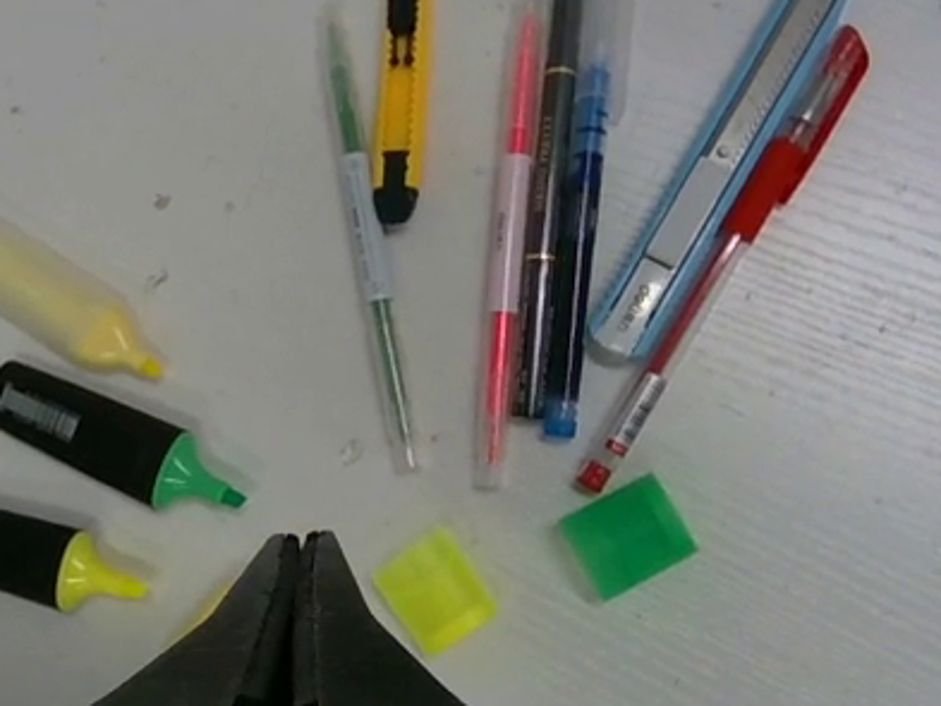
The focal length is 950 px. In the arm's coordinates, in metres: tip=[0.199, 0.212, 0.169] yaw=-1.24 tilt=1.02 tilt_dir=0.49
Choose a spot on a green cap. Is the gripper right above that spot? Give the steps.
Green cap: at (628, 537)
Where the gripper would land: (444, 550)
Gap right in the picture ≈ 0.053 m
Gap up in the picture ≈ 0.003 m
Picture right, in the arm's axes = (cos(yaw), sin(yaw)) = (cos(-1.24), sin(-1.24)) = (0.325, -0.946)
Picture up, in the arm's axes = (-sin(yaw), cos(yaw)) = (0.946, 0.325)
Move = gap right * picture right + gap up * picture up = 0.053 * (0.325, -0.946) + 0.003 * (0.946, 0.325) = (0.020, -0.049) m
New position = tip + move = (0.199, 0.212) + (0.020, -0.049) = (0.219, 0.163) m
Distance to move = sqrt(0.020^2 + (-0.049)^2) = 0.053 m
Lined up (within 0.02 m)? 0.053 >= 0.02, so no
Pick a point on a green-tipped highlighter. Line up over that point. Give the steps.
Green-tipped highlighter: at (128, 448)
Where the gripper would land: (444, 550)
Gap right in the picture ≈ -0.099 m
Gap up in the picture ≈ 0.034 m
Picture right, in the arm's axes = (cos(yaw), sin(yaw)) = (cos(-1.24), sin(-1.24)) = (0.325, -0.946)
Picture up, in the arm's axes = (-sin(yaw), cos(yaw)) = (0.946, 0.325)
Move = gap right * picture right + gap up * picture up = -0.099 * (0.325, -0.946) + 0.034 * (0.946, 0.325) = (0.000, 0.105) m
New position = tip + move = (0.199, 0.212) + (0.000, 0.105) = (0.199, 0.317) m
Distance to move = sqrt(0.000^2 + 0.105^2) = 0.105 m
Lined up to begin with (within 0.02 m)? 0.105 >= 0.02, so no
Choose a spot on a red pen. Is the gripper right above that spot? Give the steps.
Red pen: at (788, 159)
Where the gripper would land: (444, 550)
Gap right in the picture ≈ 0.102 m
Gap up in the picture ≈ 0.108 m
Picture right, in the arm's axes = (cos(yaw), sin(yaw)) = (cos(-1.24), sin(-1.24)) = (0.325, -0.946)
Picture up, in the arm's axes = (-sin(yaw), cos(yaw)) = (0.946, 0.325)
Move = gap right * picture right + gap up * picture up = 0.102 * (0.325, -0.946) + 0.108 * (0.946, 0.325) = (0.135, -0.061) m
New position = tip + move = (0.199, 0.212) + (0.135, -0.061) = (0.334, 0.151) m
Distance to move = sqrt(0.135^2 + (-0.061)^2) = 0.148 m
Lined up (within 0.02 m)? 0.148 >= 0.02, so no
